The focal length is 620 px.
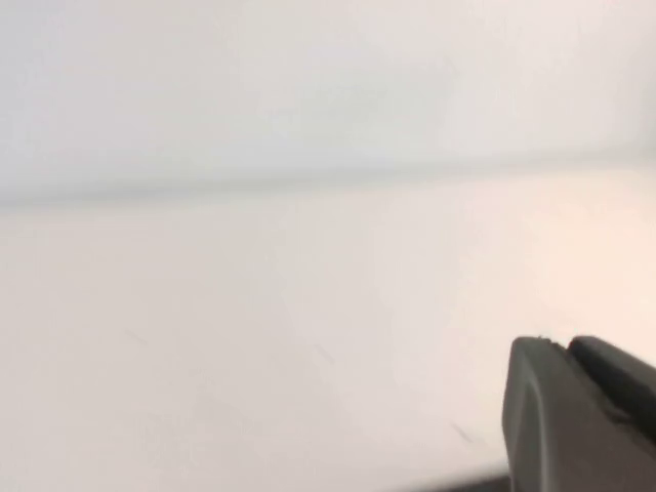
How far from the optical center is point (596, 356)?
0.099m

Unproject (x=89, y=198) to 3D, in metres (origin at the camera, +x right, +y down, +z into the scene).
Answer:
(-0.242, -0.058, 0.642)

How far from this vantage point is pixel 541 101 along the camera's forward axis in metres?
0.785

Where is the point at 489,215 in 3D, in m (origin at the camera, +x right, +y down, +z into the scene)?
(0.179, -0.042, 0.671)

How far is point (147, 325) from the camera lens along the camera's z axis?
495 millimetres

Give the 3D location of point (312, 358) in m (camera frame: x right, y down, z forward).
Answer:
(-0.009, 0.080, 0.473)

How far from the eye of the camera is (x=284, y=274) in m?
0.562

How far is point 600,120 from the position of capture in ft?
2.727

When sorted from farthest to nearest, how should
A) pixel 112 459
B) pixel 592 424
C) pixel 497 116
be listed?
pixel 497 116 > pixel 112 459 > pixel 592 424

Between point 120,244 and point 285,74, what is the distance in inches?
9.28

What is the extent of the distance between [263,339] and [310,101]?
290 mm

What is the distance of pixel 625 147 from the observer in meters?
0.856

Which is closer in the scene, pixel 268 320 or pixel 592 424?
pixel 592 424

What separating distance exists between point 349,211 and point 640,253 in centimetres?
29.5

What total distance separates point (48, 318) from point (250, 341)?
0.162 m

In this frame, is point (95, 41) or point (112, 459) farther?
point (95, 41)

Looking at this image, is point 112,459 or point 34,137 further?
point 34,137

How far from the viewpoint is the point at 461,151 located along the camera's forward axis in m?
0.778

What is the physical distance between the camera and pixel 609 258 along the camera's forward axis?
613 mm

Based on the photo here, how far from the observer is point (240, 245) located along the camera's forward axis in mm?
598

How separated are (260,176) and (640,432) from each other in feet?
2.087

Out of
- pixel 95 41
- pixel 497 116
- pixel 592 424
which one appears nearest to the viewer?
pixel 592 424

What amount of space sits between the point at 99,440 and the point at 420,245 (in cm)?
34.6
